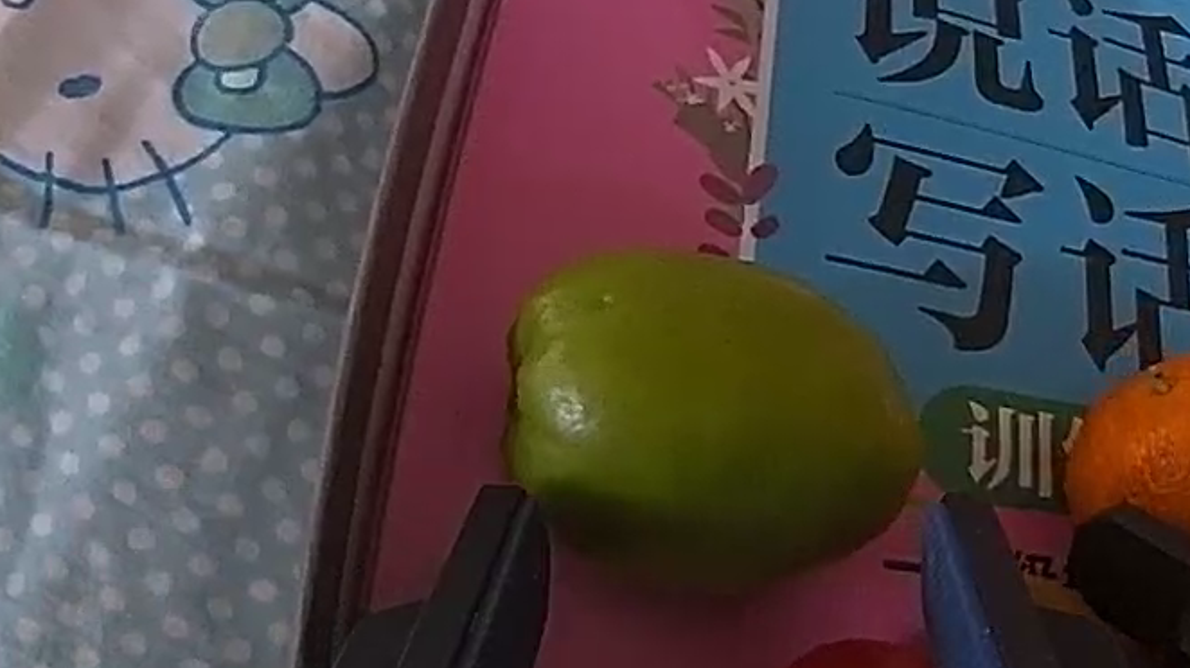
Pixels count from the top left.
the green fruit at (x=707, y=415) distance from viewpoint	5 in.
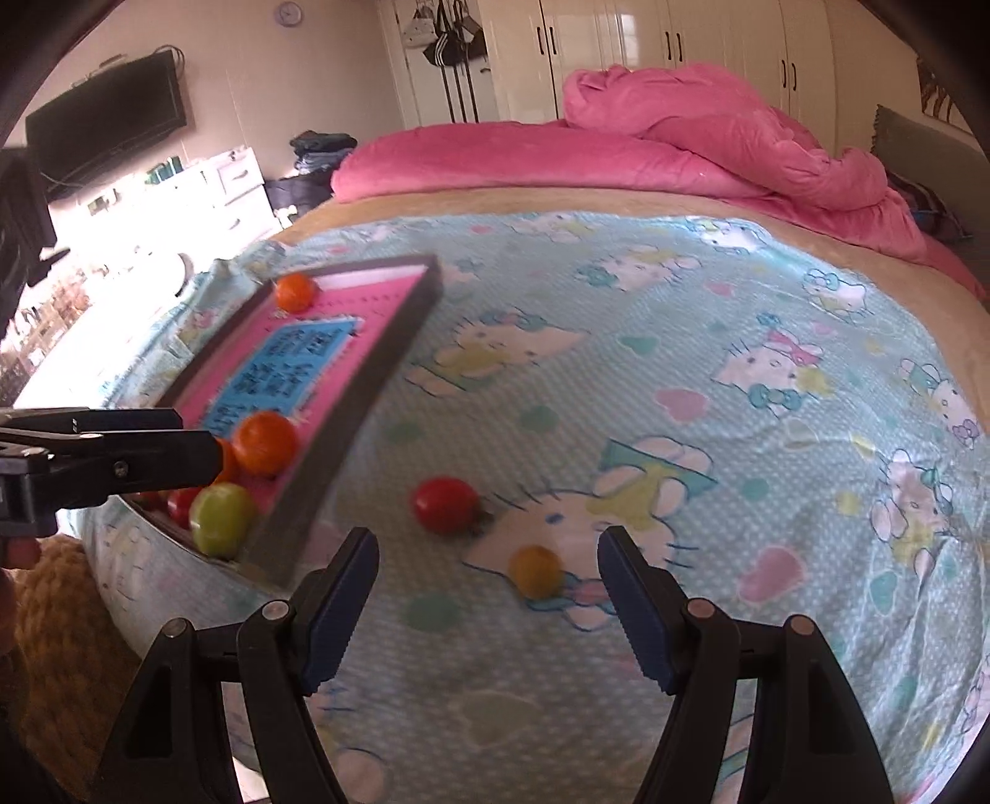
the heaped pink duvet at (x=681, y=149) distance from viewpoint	20 in.
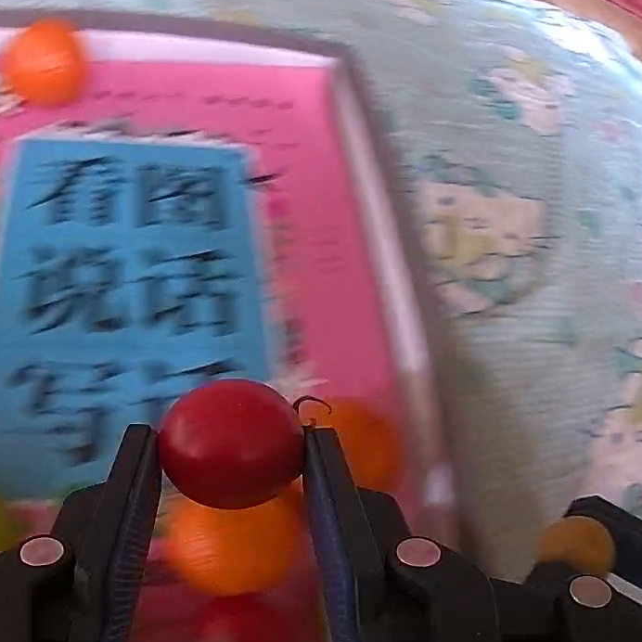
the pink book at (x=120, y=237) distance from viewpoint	9 in.
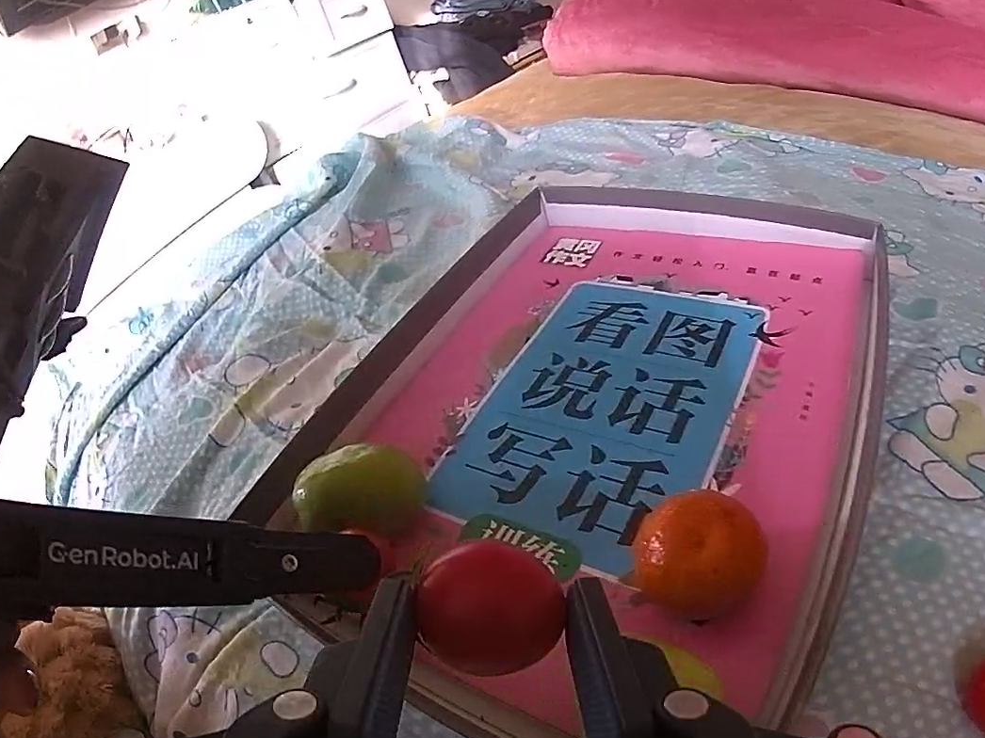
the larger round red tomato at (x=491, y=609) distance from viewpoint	4 in.
